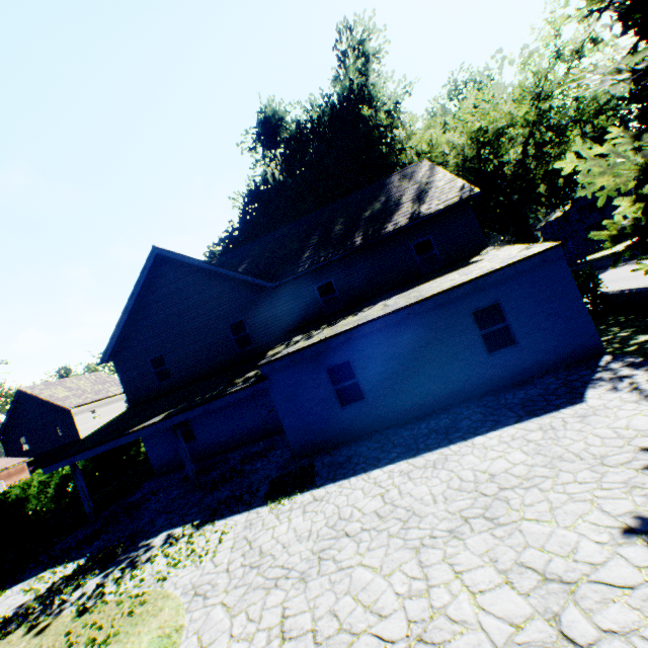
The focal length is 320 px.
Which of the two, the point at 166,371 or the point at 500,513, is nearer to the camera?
the point at 500,513

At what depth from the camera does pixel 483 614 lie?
139 inches

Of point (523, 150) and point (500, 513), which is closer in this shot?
point (500, 513)

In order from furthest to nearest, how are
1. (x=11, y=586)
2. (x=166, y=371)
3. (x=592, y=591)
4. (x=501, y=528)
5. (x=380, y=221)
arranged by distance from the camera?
(x=166, y=371) → (x=380, y=221) → (x=11, y=586) → (x=501, y=528) → (x=592, y=591)

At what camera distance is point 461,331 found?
10.2m

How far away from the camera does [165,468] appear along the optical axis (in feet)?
58.0

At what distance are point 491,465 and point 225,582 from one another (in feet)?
17.7

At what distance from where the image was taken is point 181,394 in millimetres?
14922

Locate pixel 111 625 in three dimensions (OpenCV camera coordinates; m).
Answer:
(-3.89, 5.53, 5.95)

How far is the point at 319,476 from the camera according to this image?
29.1ft

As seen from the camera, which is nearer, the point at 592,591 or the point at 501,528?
the point at 592,591

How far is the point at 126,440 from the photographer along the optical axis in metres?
12.3

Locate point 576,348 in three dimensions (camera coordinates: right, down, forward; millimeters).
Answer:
(7565, 743, 9703)

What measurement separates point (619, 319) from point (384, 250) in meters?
9.42

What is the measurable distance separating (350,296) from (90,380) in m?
44.4

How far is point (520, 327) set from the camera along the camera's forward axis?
9945 mm

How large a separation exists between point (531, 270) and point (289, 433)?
30.8ft

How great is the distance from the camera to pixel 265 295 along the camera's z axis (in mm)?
16516

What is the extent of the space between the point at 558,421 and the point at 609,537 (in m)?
3.34

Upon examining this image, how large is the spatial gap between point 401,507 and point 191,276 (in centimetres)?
1520

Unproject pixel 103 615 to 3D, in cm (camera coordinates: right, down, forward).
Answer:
(-438, 579, 645)

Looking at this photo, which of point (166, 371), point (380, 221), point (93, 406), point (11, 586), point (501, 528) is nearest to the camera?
point (501, 528)

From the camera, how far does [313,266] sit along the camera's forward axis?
15.6 m
